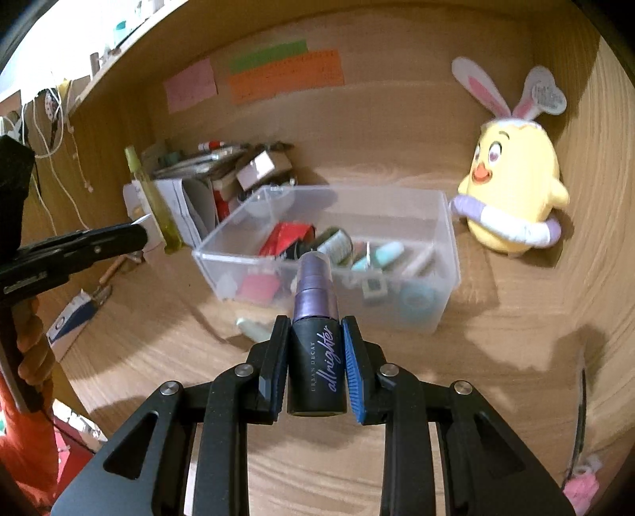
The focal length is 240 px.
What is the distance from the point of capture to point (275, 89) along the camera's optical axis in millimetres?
338

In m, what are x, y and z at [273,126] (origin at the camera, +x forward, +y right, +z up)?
(0.387, -0.071, 0.247)

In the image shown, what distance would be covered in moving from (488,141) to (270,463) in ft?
1.30

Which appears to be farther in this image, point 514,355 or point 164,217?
point 164,217

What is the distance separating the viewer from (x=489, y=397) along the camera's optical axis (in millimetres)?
143

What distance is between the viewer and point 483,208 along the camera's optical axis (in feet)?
0.70

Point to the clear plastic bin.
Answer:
(446, 254)

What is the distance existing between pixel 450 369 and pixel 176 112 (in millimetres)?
644

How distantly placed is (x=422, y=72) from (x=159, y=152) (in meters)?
0.54

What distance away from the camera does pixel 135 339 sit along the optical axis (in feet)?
0.85

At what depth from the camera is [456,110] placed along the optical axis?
0.27m

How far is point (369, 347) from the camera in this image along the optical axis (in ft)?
0.31

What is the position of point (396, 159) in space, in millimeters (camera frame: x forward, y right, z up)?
(363, 138, 172)

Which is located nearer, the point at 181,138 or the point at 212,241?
the point at 212,241

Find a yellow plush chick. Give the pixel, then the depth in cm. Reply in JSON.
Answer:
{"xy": [512, 190], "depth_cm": 19.3}

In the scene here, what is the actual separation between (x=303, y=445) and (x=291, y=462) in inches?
0.70

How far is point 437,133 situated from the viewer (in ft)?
1.01

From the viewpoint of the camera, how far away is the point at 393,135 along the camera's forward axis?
0.34m
